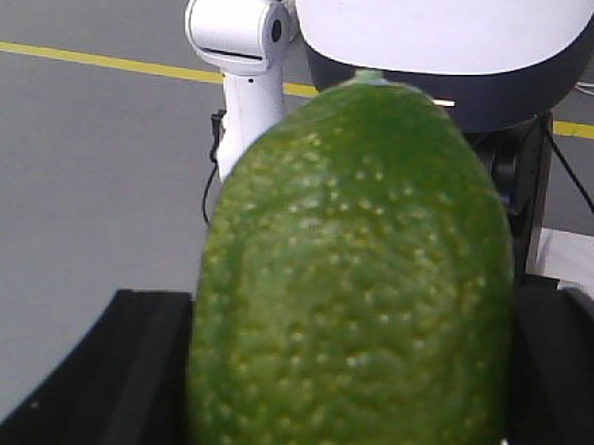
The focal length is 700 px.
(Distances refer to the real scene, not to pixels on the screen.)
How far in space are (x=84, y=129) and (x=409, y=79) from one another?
187.3 centimetres

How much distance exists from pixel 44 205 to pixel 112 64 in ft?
2.548

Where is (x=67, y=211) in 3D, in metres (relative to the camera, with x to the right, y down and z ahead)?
(-0.621, -0.034, 1.963)

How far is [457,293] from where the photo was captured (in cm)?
9.7

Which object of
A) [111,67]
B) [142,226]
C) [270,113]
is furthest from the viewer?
[111,67]

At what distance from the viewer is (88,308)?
65.66 inches

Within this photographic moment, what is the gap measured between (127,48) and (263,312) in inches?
106.45

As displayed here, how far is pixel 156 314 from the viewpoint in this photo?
0.123 m

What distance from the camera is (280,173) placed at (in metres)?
0.109

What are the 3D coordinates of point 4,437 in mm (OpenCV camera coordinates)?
(-36, 26, 94)

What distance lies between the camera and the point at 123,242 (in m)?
1.817

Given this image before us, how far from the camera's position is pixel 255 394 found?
0.331 ft

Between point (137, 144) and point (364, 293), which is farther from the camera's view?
point (137, 144)

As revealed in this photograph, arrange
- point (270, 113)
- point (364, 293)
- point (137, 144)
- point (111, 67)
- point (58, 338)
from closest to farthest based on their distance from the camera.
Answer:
point (364, 293)
point (270, 113)
point (58, 338)
point (137, 144)
point (111, 67)

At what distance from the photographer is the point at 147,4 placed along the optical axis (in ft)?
9.584

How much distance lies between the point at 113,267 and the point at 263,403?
5.635 ft

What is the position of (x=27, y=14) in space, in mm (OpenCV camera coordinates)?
(-1167, -907, 3075)

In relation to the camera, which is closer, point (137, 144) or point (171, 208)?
point (171, 208)

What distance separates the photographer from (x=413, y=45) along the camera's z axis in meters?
0.548

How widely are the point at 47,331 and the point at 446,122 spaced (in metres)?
1.657

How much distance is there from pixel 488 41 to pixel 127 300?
46.4 centimetres

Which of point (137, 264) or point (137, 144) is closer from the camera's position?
point (137, 264)

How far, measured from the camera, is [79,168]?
82.79 inches
